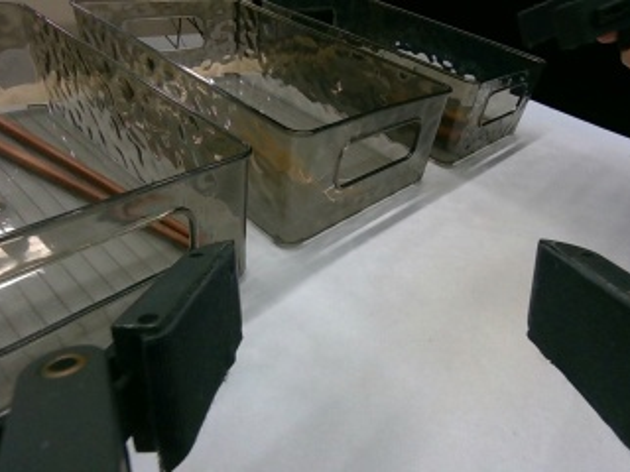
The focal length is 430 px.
[request] Estimate the camera's range to the spot at pixel (347,439). I need it in mm. Leave out the unit.
[reply] 172
[request] Please report the distance between the lens and the spot at pixel (266,185). I need it in mm. Leave out the unit.
[reply] 245
[request] I need to know which of the spot at pixel (81,303) and the spot at pixel (160,307) is farther from the camera.
[reply] spot at pixel (81,303)
[request] Calculate the distance from the spot at pixel (447,366) to the spot at pixel (347,439). I need it in mm. Leave out the unit.
[reply] 63
[request] Can you tell how far the spot at pixel (46,40) is from the camera in mm? Leave out the unit.
[reply] 313
[request] Taking depth into account, what's the distance between the spot at pixel (46,40) and the spot at pixel (81,303) in mm? Leave out the unit.
[reply] 211
[request] whether the spot at pixel (447,254) is farther from the viewer than the spot at pixel (447,366)
True or false?
[reply] true
